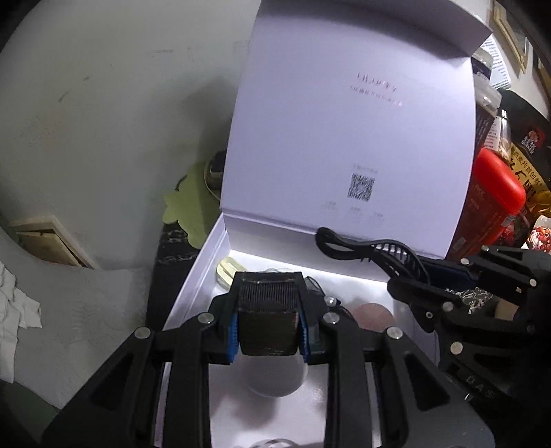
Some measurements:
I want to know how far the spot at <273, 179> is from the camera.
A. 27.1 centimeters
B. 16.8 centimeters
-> B
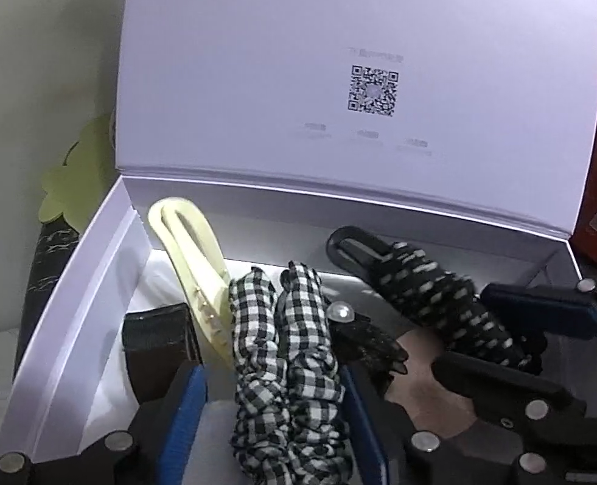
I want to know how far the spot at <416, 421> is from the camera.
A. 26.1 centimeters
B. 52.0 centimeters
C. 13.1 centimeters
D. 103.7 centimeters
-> C
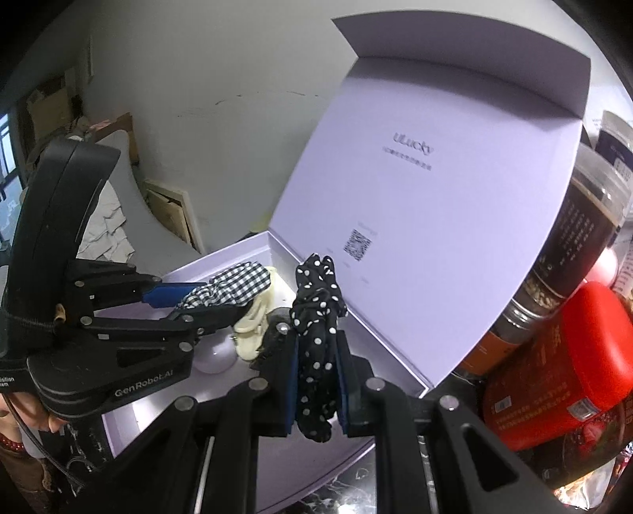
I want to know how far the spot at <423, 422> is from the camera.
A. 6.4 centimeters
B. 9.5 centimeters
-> A
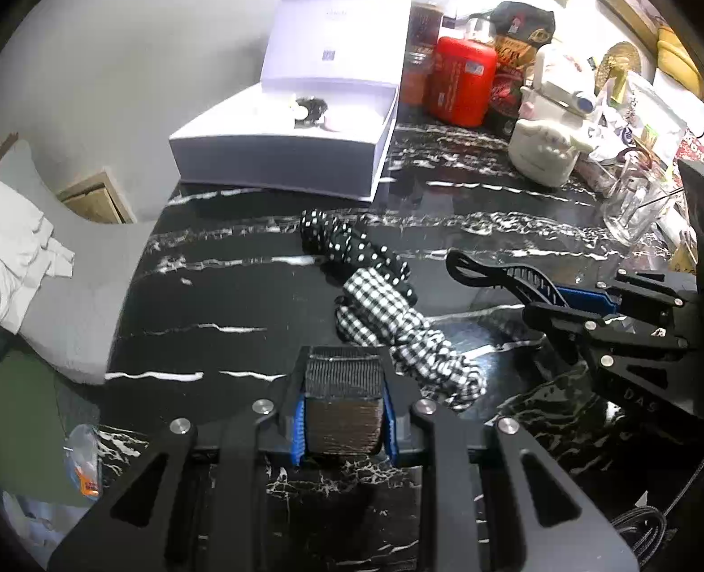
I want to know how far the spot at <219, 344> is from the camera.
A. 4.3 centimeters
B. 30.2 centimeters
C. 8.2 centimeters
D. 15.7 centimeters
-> D
